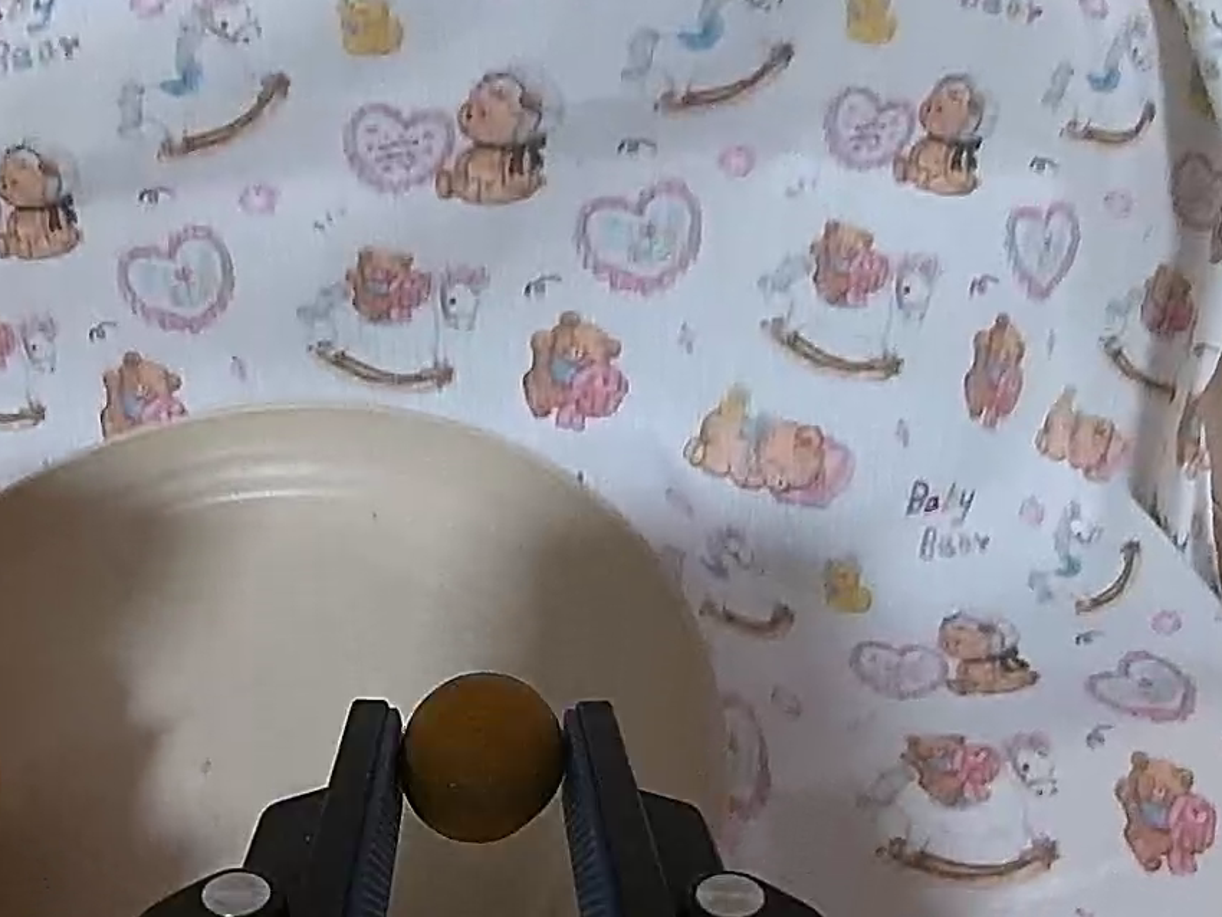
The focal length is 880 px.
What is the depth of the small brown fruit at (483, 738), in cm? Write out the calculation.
Actual size ~ 2.3 cm
Edges: (483, 673), (483, 842)
Size in the image = 842 - 673 = 169 px
Depth = focal length * actual size / size in the image = 880 * 2.3 / 169 = 12.0 cm
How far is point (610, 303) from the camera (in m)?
0.247
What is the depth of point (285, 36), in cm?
19.4
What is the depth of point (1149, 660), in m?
0.193
